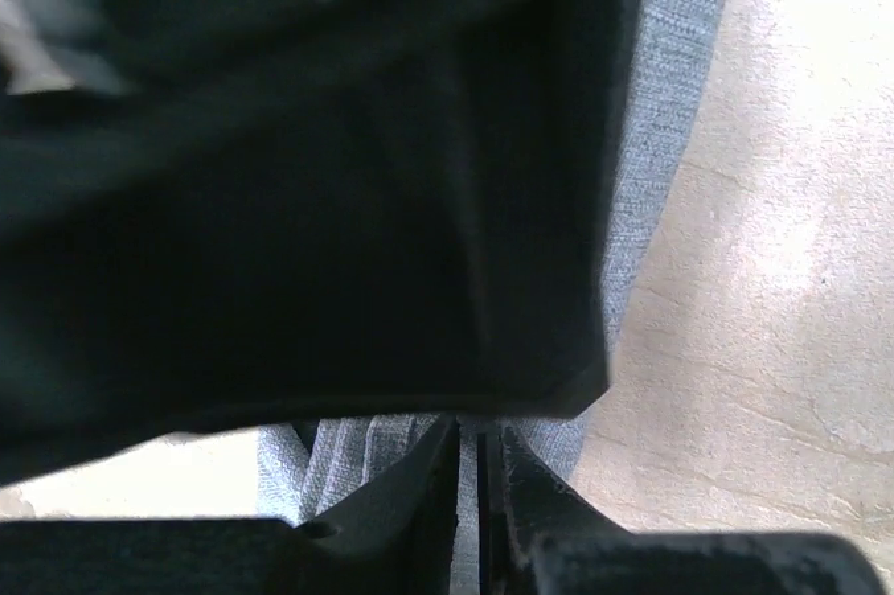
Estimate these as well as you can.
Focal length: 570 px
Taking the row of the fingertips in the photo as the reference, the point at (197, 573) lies below it.
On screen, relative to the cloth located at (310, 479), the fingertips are higher.
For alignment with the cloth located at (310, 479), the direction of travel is left.
